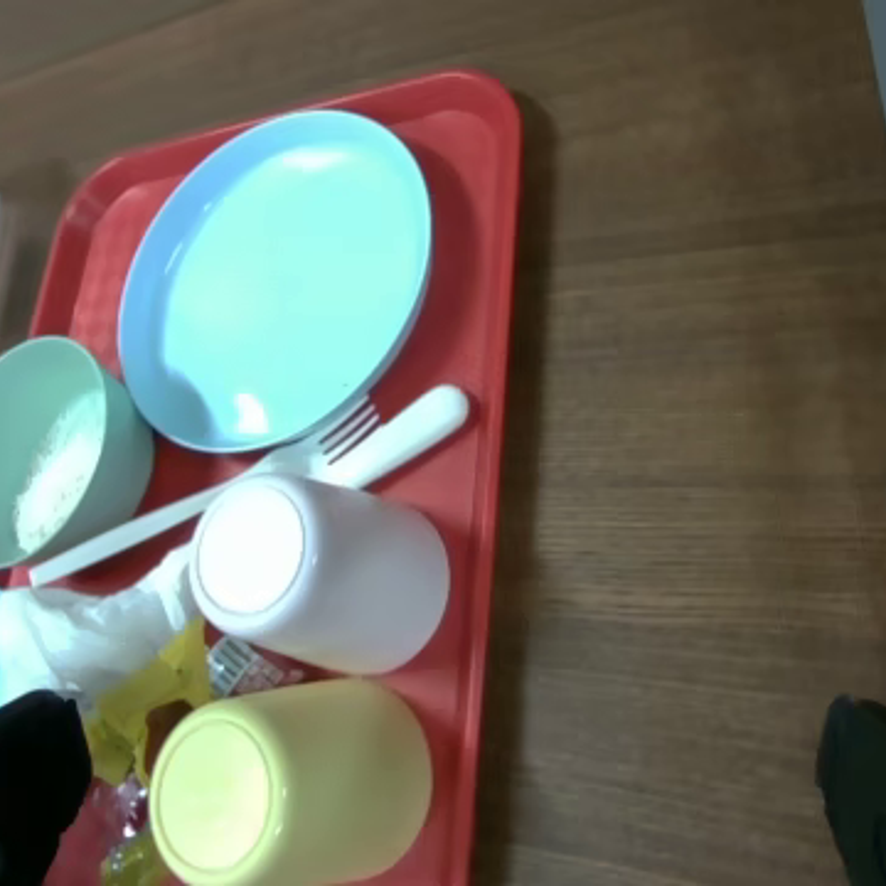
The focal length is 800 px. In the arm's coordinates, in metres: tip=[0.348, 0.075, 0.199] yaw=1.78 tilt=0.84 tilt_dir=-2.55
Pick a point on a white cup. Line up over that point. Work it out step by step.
White cup: at (316, 564)
Spot straight below the gripper: (681, 725)
Gap right in the image ≈ -0.100 m
Gap up in the image ≈ 0.048 m
Image right, in the arm's axes = (cos(yaw), sin(yaw)) = (cos(1.78), sin(1.78)) = (-0.208, 0.978)
Image up, in the arm's axes = (-sin(yaw), cos(yaw)) = (-0.978, -0.208)
Move = gap right · image right + gap up · image up = -0.100 · (-0.208, 0.978) + 0.048 · (-0.978, -0.208) = (-0.026, -0.108) m
New position = tip + move = (0.348, 0.075) + (-0.026, -0.108) = (0.322, -0.033) m
Distance to move = √((-0.026)² + (-0.108)²) = 0.111 m
Lined up before the move (within 0.02 m)? 0.111 ≥ 0.02, so no
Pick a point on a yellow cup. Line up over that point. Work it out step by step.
Yellow cup: at (294, 771)
Spot straight below the gripper: (681, 725)
Gap right in the image ≈ -0.106 m
Gap up in the image ≈ -0.014 m
Image right, in the arm's axes = (cos(yaw), sin(yaw)) = (cos(1.78), sin(1.78)) = (-0.208, 0.978)
Image up, in the arm's axes = (-sin(yaw), cos(yaw)) = (-0.978, -0.208)
Move = gap right · image right + gap up · image up = -0.106 · (-0.208, 0.978) + (-0.014) · (-0.978, -0.208) = (0.036, -0.101) m
New position = tip + move = (0.348, 0.075) + (0.036, -0.101) = (0.384, -0.026) m
Distance to move = √(0.036² + (-0.101)²) = 0.107 m
Lined up before the move (within 0.02 m)? 0.107 ≥ 0.02, so no
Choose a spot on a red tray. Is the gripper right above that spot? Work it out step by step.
Red tray: at (446, 111)
Spot straight below the gripper: (681, 725)
Gap right in the image ≈ -0.091 m
Gap up in the image ≈ 0.290 m
Image right, in the arm's axes = (cos(yaw), sin(yaw)) = (cos(1.78), sin(1.78)) = (-0.208, 0.978)
Image up, in the arm's axes = (-sin(yaw), cos(yaw)) = (-0.978, -0.208)
Move = gap right · image right + gap up · image up = -0.091 · (-0.208, 0.978) + 0.290 · (-0.978, -0.208) = (-0.265, -0.149) m
New position = tip + move = (0.348, 0.075) + (-0.265, -0.149) = (0.083, -0.074) m
Distance to move = √((-0.265)² + (-0.149)²) = 0.304 m
Lined up (within 0.02 m)? 0.304 ≥ 0.02, so no
